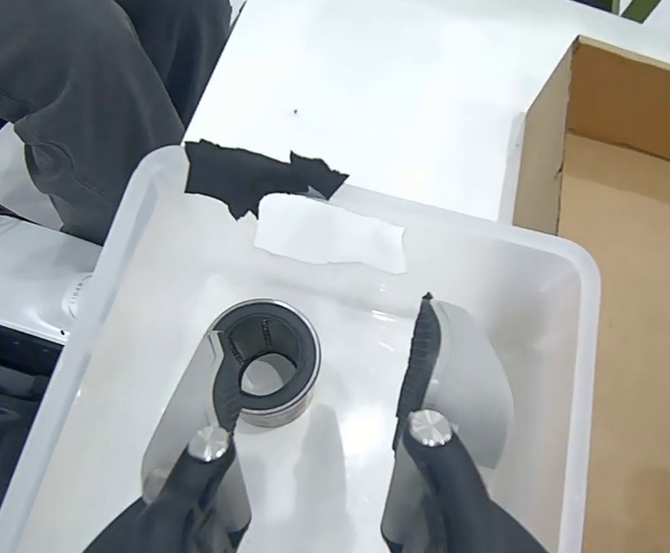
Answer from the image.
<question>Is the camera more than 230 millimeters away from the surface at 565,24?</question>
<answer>Yes.</answer>
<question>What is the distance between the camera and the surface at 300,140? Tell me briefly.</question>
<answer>I'd say 318 millimeters.</answer>
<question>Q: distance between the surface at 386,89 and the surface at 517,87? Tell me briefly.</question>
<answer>Approximately 107 millimeters.</answer>
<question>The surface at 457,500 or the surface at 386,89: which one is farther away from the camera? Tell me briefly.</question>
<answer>The farther one is the surface at 386,89.</answer>
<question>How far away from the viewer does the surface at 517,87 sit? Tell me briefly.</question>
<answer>Maybe 352 millimeters.</answer>
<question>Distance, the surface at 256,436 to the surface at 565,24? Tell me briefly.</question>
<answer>Estimated: 421 millimeters.</answer>
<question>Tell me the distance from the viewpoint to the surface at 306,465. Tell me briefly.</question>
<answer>Maybe 229 millimeters.</answer>
